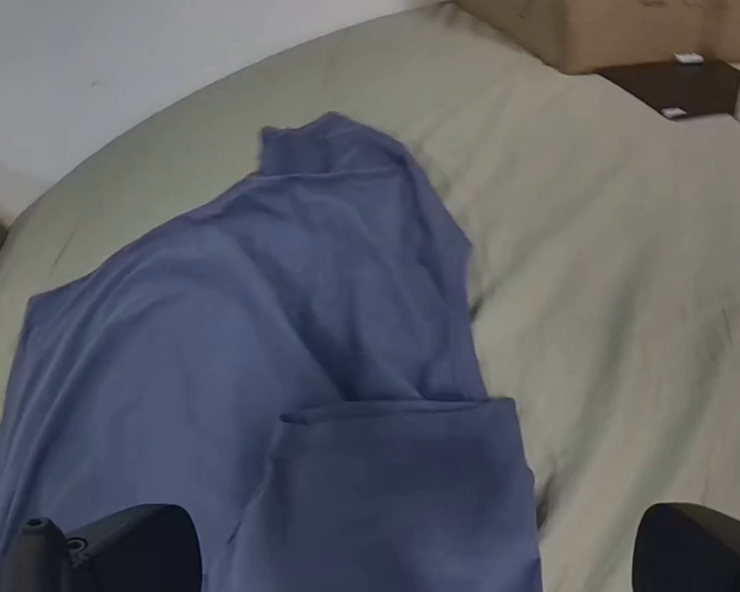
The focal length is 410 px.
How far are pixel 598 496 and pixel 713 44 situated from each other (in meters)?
0.71

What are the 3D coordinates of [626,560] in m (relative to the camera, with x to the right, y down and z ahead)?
(0.137, 0.144, 0.161)

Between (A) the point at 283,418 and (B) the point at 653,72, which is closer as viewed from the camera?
(A) the point at 283,418

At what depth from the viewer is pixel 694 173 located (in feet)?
1.01

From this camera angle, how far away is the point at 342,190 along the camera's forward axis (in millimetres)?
392

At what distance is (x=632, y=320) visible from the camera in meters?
0.24

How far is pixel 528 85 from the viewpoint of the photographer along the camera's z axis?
0.47 m

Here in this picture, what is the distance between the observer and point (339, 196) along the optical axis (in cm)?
38.6

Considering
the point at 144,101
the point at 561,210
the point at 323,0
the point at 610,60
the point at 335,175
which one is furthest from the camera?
the point at 144,101

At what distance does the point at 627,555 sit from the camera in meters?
0.16

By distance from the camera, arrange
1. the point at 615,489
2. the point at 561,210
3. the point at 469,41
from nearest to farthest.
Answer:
1. the point at 615,489
2. the point at 561,210
3. the point at 469,41

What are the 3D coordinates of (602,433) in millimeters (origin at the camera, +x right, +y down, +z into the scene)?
(138, 82, 209)

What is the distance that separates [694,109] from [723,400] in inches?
15.46

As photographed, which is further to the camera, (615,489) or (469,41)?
(469,41)

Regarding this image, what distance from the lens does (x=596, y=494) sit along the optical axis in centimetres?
18.9

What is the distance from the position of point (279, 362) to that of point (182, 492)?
0.397 ft

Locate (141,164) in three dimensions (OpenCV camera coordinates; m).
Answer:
(-0.456, -0.263, 0.717)

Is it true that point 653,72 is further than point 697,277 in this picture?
Yes

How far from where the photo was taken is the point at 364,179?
0.40 metres

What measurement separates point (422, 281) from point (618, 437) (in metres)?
0.18

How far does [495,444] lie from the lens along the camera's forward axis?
0.707 ft

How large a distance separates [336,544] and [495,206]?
29.5 centimetres

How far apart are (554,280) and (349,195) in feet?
0.67
